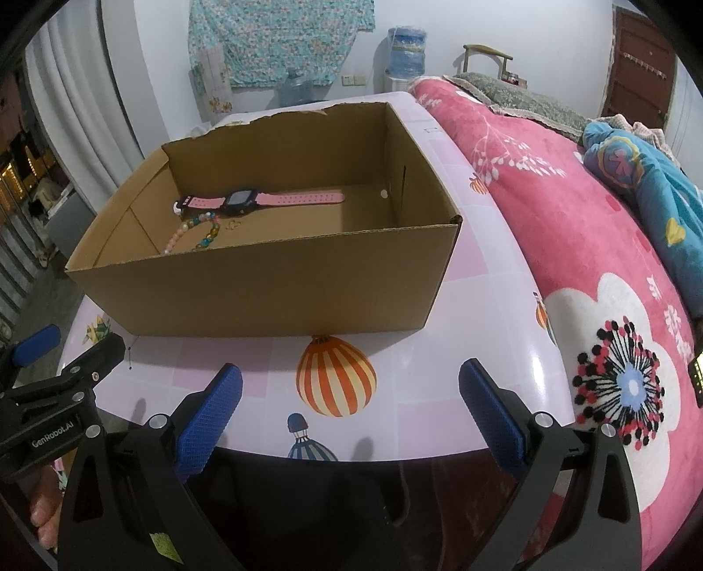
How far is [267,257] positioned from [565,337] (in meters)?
0.248

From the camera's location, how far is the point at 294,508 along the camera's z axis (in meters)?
0.140

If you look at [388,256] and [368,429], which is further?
[368,429]

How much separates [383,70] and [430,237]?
6.738 feet

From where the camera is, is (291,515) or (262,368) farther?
(262,368)

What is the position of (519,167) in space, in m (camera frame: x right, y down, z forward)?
(0.244, -0.176, 0.300)

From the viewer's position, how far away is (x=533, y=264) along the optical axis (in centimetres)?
23.1

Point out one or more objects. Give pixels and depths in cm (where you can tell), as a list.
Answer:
- pink flowered blanket (592, 262)
- colourful bead bracelet (194, 231)
- pink-strapped watch (246, 201): 30.8 cm
- printed balloon (335, 379): 19.6 cm
- open cardboard box (264, 290): 15.8 cm

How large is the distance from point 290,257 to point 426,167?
0.102 meters

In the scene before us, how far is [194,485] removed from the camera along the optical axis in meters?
0.144

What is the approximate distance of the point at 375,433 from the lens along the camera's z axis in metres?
0.171

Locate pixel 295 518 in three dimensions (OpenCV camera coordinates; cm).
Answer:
(-3.6, 15.8, 13.5)

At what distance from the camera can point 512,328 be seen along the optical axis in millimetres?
190

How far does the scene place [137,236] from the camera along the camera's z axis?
0.234 m

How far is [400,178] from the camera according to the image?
23.4cm

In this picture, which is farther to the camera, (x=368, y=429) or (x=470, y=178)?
(x=470, y=178)

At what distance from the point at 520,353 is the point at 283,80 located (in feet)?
6.773

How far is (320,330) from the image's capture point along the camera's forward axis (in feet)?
0.683
